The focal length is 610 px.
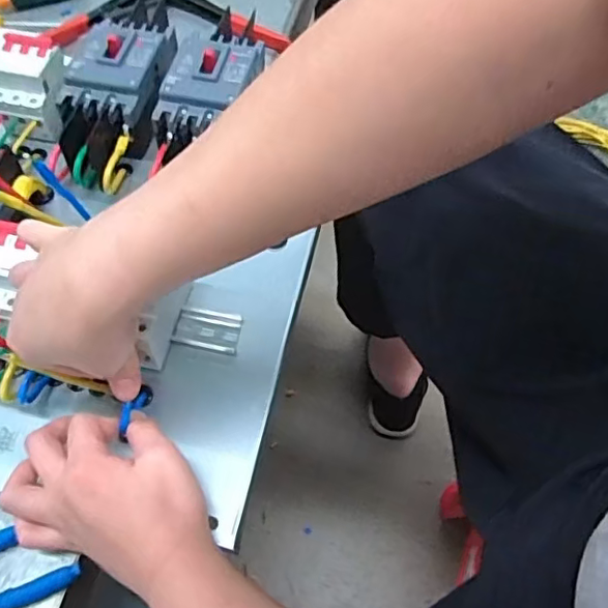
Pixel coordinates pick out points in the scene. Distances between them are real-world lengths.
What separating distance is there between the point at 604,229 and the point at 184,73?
15.09 inches

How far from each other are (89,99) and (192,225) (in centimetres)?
35.9

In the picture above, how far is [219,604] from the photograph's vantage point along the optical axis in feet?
1.01

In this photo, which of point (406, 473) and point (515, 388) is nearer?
point (515, 388)

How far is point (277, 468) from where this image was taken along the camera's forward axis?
0.88m

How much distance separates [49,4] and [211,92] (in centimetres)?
39.5

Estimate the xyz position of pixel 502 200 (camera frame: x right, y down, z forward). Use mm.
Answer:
(142, -73, 449)

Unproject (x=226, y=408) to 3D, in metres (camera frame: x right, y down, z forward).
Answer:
(-0.061, 0.083, 0.470)

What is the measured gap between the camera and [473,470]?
50.1 centimetres

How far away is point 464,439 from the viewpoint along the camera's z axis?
0.52m

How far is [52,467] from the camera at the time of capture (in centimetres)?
39.3

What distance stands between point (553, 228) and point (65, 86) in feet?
1.48

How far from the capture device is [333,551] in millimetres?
812

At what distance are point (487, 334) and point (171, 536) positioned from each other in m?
0.28

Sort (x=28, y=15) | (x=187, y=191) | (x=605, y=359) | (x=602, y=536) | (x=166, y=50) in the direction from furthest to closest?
(x=28, y=15)
(x=166, y=50)
(x=605, y=359)
(x=602, y=536)
(x=187, y=191)

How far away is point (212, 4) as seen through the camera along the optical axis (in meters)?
0.79

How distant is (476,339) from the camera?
47.9cm

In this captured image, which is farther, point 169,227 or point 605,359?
point 605,359

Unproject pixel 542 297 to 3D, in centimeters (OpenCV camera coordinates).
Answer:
(17.1, -0.3, 44.6)

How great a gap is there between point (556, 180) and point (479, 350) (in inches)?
5.31

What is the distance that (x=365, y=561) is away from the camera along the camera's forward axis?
0.81 meters

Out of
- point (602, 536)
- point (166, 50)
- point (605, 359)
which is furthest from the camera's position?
point (166, 50)

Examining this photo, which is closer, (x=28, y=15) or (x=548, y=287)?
(x=548, y=287)
